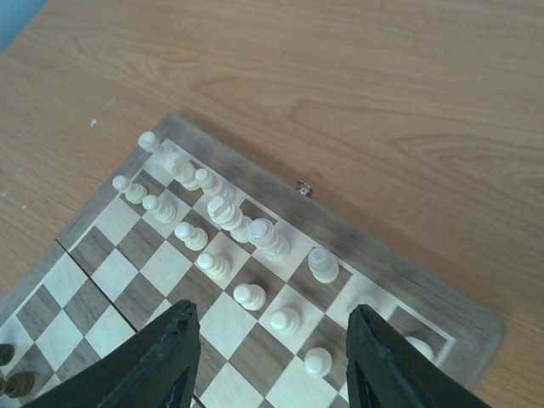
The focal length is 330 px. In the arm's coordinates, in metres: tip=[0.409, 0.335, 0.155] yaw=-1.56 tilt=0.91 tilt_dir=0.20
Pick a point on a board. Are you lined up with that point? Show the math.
Board: at (117, 267)
Where the gripper would land if lowered vertically: (322, 330)
Error right in the picture ≈ -0.149 m
Error up in the picture ≈ 0.046 m
Picture right, in the arm's axes = (cos(yaw), sin(yaw)) = (cos(-1.56), sin(-1.56)) = (0.011, -1.000)
Picture up, in the arm's axes = (-sin(yaw), cos(yaw)) = (1.000, 0.011)
Move = error right × picture right + error up × picture up = -0.149 × (0.011, -1.000) + 0.046 × (1.000, 0.011) = (0.044, 0.150) m
Target = tip + move = (0.409, 0.335) + (0.044, 0.150) = (0.453, 0.485) m
Length of the move = √(0.044² + 0.150²) = 0.156 m
Lined up (within 0.02 m)? 0.156 ≥ 0.02, so no
